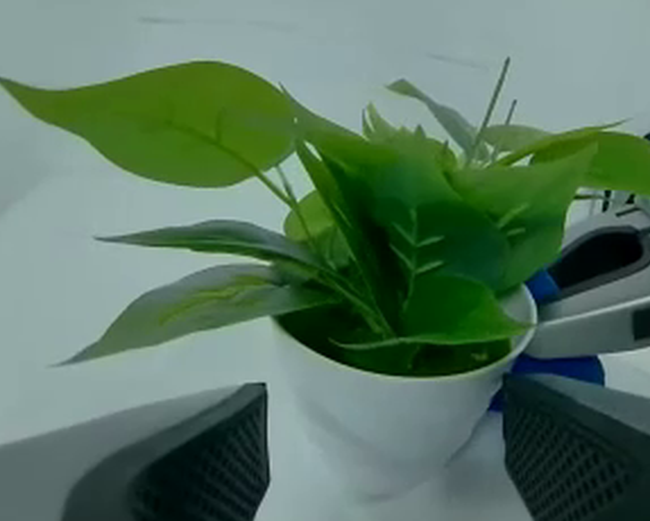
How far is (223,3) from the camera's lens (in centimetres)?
63.5

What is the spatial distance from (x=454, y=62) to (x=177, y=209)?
2.954 ft

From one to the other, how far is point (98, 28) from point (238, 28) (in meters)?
0.304

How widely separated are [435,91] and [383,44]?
231mm

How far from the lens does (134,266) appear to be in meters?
0.813

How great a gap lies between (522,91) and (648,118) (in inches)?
52.89

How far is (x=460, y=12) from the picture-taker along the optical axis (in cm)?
83.0

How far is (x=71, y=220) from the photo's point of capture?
2.325 feet

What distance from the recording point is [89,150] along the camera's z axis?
67.1cm

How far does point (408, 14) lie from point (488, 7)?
32.9 centimetres

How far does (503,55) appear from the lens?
3.130 feet

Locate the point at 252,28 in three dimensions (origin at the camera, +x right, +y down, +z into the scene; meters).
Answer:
(-0.183, -0.524, 0.684)

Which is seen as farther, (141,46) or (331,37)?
(331,37)

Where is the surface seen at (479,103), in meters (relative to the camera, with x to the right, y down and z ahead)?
(0.513, -0.535, 1.002)

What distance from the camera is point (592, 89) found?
47.47 inches

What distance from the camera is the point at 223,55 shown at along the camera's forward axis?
692mm

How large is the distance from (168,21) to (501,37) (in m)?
1.021

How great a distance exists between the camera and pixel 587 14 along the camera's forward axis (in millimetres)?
1004

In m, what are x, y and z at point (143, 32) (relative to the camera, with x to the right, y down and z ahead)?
(-0.403, -0.467, 0.609)

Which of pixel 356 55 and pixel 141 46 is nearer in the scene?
pixel 141 46
